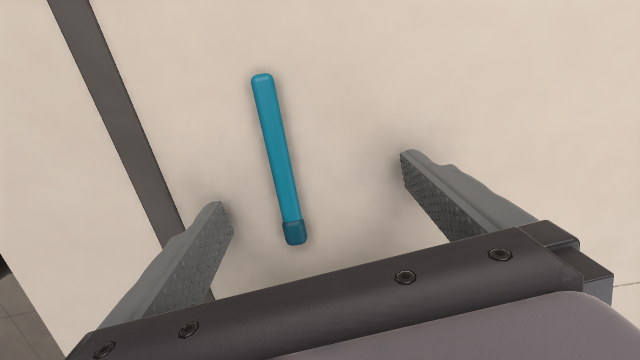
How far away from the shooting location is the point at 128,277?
211 mm

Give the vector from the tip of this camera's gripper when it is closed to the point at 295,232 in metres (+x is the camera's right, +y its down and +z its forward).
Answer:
(-0.012, 0.025, 0.006)

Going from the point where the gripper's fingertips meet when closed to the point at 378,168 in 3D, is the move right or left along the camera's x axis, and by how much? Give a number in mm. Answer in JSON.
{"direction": "right", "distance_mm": 41}

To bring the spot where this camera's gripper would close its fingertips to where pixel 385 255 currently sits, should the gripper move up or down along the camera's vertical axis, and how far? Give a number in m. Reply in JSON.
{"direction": "down", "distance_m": 0.045}

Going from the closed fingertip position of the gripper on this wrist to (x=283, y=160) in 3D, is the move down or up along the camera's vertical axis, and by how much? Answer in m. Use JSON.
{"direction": "up", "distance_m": 0.020}

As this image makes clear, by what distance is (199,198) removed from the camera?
0.631ft

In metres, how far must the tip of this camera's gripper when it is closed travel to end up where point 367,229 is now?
0.048

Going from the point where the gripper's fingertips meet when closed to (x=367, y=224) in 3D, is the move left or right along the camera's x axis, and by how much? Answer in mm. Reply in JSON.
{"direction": "right", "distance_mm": 36}

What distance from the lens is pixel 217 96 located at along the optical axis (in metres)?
0.172

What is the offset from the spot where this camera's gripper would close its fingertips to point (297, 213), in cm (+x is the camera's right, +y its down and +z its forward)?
(-1.0, 1.3, 0.5)

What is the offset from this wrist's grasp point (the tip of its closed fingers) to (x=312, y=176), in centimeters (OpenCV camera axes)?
(-0.1, -1.1, 0.5)

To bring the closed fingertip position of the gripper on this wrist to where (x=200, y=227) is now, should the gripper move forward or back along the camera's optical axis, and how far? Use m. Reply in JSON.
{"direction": "back", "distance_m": 0.033}

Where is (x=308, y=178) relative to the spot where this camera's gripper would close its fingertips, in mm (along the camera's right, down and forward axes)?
(-3, -10, 5)

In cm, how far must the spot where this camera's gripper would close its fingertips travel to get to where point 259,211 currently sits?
3.9

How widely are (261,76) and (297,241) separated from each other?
0.335 feet

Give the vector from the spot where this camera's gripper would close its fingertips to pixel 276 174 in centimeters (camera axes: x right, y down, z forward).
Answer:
(-2.2, -1.2, -0.5)

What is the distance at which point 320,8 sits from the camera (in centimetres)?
15.8

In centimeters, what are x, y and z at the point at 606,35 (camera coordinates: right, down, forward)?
(16.0, -8.1, 16.8)
